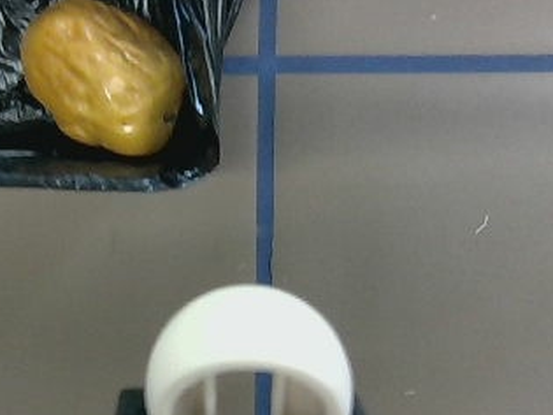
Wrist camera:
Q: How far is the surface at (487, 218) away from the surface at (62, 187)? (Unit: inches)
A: Around 9.7 in.
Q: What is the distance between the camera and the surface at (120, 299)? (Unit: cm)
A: I'd say 43.4 cm.
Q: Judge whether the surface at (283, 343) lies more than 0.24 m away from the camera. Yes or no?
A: no
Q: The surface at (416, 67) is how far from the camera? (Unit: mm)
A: 458 mm from the camera.
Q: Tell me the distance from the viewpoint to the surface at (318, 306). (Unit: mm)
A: It's roughly 461 mm from the lens.
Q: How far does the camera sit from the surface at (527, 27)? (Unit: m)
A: Its depth is about 0.470 m.
